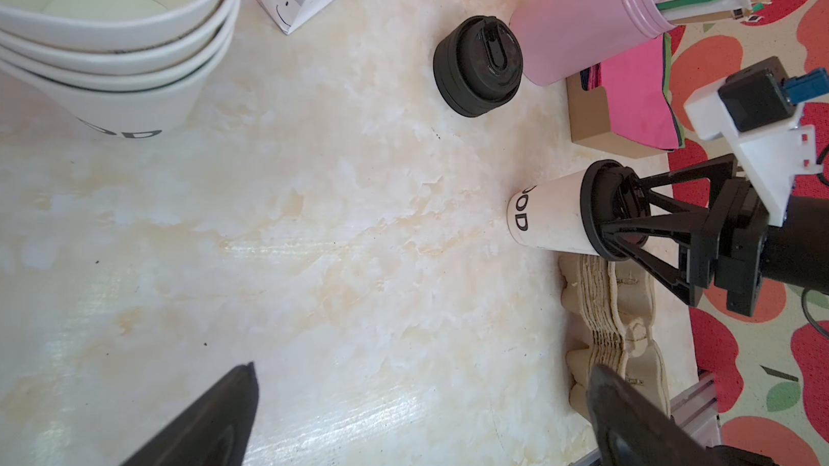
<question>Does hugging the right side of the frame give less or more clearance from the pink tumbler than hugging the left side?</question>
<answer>less</answer>
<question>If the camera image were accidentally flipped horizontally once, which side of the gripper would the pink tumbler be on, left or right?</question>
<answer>left</answer>
